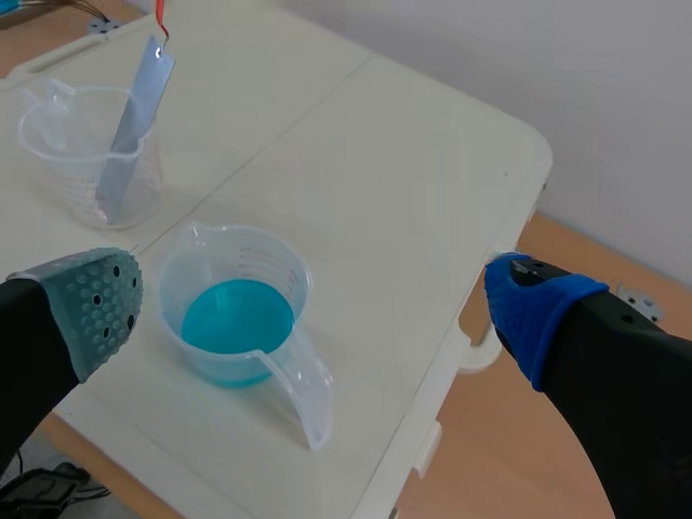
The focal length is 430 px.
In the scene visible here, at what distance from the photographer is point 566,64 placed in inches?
24.01

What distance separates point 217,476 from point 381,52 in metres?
0.698

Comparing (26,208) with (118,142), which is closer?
(118,142)

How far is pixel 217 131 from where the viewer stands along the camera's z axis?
0.462 meters

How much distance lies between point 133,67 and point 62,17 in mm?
603

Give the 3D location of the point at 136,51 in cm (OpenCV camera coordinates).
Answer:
(-26.6, -25.4, 51.6)

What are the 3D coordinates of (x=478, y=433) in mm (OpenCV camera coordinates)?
(166, 232, 554)

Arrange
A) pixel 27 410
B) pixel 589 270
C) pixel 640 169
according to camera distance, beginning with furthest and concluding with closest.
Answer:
pixel 589 270 > pixel 640 169 > pixel 27 410

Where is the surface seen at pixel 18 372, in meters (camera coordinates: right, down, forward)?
(-0.062, 0.021, 0.077)

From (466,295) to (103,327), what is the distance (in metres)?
0.343

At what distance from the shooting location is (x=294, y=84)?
20.78 inches

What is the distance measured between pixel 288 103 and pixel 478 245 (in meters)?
0.279

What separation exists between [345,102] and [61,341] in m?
0.489

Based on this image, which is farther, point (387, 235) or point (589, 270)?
point (589, 270)

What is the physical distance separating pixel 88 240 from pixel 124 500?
212mm

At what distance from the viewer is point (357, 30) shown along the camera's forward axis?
2.406ft

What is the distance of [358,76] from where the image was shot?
0.559 meters

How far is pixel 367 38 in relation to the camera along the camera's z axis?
2.412 feet

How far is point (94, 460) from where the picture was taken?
27.8 cm

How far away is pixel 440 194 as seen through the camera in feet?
1.520

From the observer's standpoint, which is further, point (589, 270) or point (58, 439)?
point (589, 270)

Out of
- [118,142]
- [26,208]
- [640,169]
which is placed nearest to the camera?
[118,142]

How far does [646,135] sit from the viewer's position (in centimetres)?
62.1
